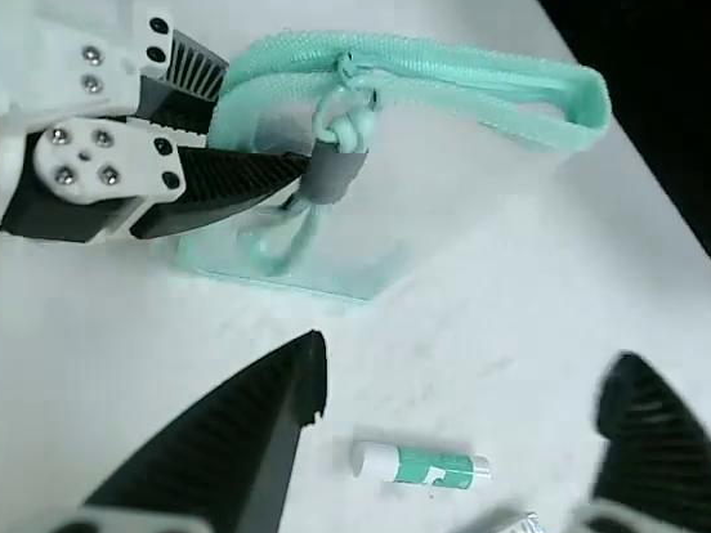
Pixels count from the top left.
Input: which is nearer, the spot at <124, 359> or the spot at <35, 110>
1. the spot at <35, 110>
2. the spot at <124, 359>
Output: 1
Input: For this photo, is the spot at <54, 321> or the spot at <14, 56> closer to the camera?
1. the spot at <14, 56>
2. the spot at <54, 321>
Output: 1
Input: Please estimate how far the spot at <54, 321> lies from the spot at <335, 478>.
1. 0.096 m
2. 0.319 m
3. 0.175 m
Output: 3
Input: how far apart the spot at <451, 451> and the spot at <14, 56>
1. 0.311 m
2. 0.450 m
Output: 1
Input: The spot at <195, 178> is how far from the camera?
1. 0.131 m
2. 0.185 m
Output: 2
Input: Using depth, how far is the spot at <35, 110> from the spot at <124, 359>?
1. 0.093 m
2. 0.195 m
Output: 2
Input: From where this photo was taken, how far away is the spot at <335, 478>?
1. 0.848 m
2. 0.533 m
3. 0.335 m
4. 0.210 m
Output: 3
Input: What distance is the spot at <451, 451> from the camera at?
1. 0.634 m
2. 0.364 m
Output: 2
